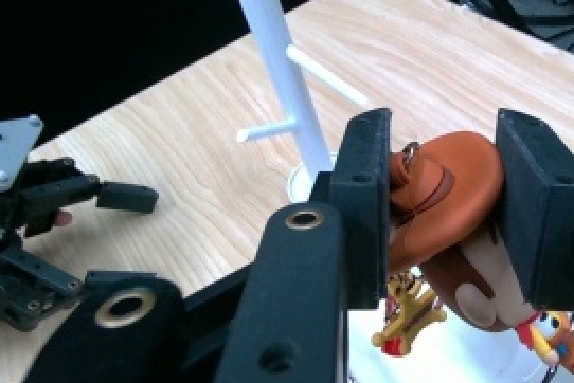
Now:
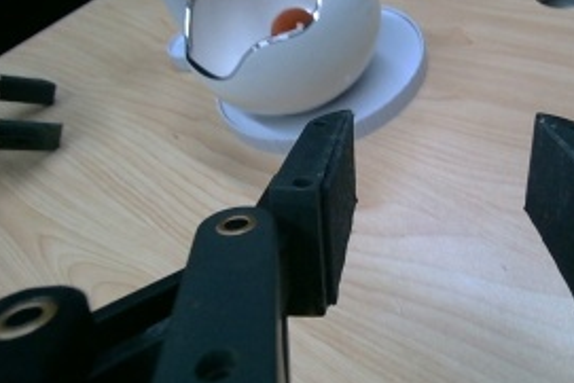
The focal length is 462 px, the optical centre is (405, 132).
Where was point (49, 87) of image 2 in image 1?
[152, 198]
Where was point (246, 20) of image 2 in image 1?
hidden
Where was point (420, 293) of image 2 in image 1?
out of view
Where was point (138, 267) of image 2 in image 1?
out of view
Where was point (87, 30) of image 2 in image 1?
[203, 98]
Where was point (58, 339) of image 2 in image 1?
on the gripper
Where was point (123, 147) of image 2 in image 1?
hidden
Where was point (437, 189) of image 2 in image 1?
out of view
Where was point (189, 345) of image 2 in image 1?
on the gripper
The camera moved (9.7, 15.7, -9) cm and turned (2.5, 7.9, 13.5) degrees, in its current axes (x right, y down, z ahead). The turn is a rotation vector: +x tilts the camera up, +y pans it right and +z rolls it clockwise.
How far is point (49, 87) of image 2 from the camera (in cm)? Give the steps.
Match in image 1: (152, 198)
Lens distortion: small
Corrected for the turn = (152, 198) rotated by (-2.5, -7.9, -13.5) degrees = (87, 297)
Shift in y = 297 - 87 = 210 px
Pixels from centre = 297 - 132 = 165 px
Depth = (focal length * move down - pixels from centre * move ahead) / shift = (462 * 15.7 - 165 * (-9)) / 210 = (7253.4 - (-1485)) / 210 = 8738.4 / 210 = 41.6 cm
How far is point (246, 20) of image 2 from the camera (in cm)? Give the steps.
Match in image 1: hidden, so can't triangulate
Depth by eye ≈ 34.9 cm
